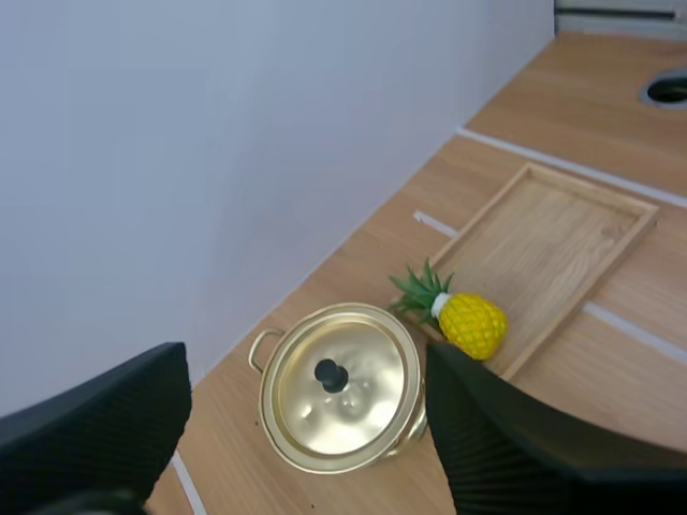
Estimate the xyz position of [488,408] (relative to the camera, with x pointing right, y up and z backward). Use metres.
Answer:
(0.025, -0.027, -0.075)

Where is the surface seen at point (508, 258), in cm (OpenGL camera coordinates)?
(18.5, -0.2, -49.0)

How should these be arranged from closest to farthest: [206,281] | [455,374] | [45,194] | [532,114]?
[455,374]
[45,194]
[206,281]
[532,114]

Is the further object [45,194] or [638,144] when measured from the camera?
[638,144]

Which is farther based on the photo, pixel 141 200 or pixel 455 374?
pixel 141 200

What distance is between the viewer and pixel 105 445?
8.0 cm

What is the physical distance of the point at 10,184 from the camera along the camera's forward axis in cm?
33.8

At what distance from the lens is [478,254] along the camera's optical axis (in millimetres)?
509

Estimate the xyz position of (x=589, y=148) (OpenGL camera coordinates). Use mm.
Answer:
(316, 143, -548)

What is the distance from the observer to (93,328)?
1.457ft

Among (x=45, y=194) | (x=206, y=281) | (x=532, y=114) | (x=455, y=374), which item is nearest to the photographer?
(x=455, y=374)

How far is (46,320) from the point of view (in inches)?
16.11

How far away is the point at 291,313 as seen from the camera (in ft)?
1.905

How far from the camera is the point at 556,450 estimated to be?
2.32 inches

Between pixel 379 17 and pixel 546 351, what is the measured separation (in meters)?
0.415

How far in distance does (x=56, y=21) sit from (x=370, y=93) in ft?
1.084

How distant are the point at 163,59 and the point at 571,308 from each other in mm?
449

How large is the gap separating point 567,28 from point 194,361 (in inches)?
31.40

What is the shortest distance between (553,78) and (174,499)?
791 millimetres

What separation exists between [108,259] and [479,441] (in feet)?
1.433

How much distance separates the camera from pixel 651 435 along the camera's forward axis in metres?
0.350

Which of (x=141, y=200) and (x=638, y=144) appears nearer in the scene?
(x=141, y=200)

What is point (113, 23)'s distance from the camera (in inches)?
12.99
